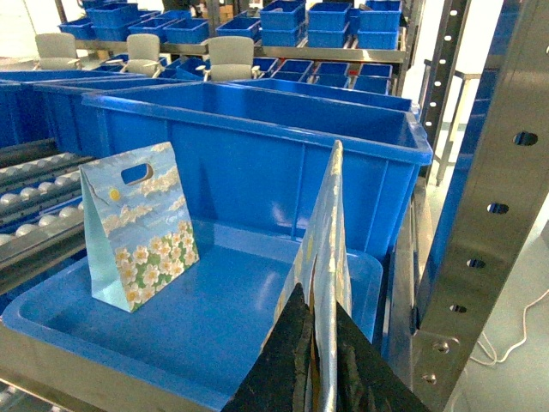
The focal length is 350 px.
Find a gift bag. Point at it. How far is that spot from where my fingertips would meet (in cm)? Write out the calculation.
Where the fingertips would meet: at (310, 291), depth ≈ 10.1 cm
Gift bag: at (138, 227), depth ≈ 35.5 cm
Ahead = object depth - fingertip depth = 35.5 - 10.1 = 25.4 cm
Right of the fingertips ≈ -15.5 cm
Down from the fingertips ≈ -0.7 cm
Total distance = sqrt(ahead^2 + right^2 + down^2) = sqrt(25.4^2 + (-15.5)^2 + (-0.7)^2) = 29.8 cm
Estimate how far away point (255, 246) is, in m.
0.47
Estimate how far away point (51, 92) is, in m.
0.81
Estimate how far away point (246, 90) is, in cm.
76.9
